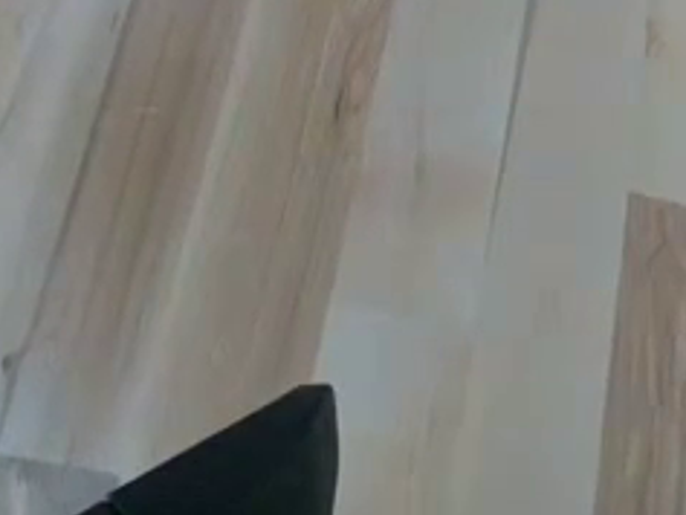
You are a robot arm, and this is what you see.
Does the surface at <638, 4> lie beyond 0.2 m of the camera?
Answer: Yes.
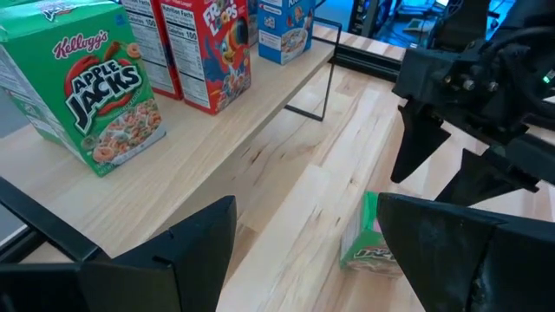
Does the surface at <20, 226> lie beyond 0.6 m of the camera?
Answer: No.
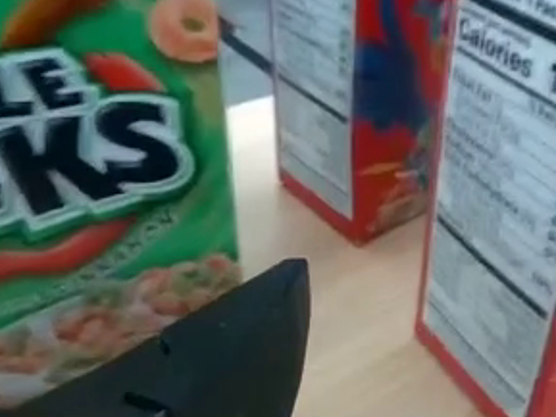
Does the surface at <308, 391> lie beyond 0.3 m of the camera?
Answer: No.
